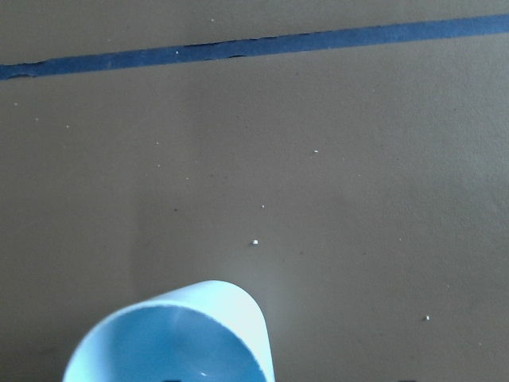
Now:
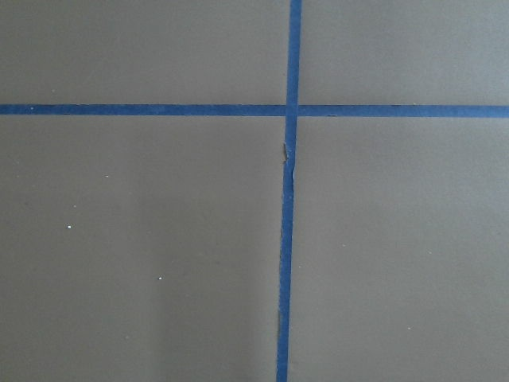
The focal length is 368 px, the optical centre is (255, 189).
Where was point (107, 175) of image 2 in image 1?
[316, 149]
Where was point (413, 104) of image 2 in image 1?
out of view
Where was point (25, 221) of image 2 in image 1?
[175, 240]
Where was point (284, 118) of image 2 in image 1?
out of view
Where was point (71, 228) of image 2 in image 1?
[259, 244]
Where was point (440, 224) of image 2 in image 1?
out of view
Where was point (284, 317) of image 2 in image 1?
out of view
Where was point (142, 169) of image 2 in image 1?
[377, 134]
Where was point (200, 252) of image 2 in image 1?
[493, 266]
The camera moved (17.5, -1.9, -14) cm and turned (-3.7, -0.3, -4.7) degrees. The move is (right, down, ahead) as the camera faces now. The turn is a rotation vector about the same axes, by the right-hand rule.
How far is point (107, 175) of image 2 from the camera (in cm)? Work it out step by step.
Match in image 1: (316, 149)
Lens distortion: small
Without the rotation = (316, 149) rotated by (3.7, 0.3, 4.7) degrees = (323, 130)
Disparity in x = 323 - 107 = 216 px
Pixels from centre = 323 - 255 = 68 px
Depth = (focal length * move right - pixels from centre * move ahead) / disparity = (368 * 17.5 - 68 * (-14)) / 216 = (6440 - (-952)) / 216 = 7392 / 216 = 34.2 cm
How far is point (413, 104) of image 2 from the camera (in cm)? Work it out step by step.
Match in image 1: out of view, so can't triangulate
Estimated depth: about 31.4 cm
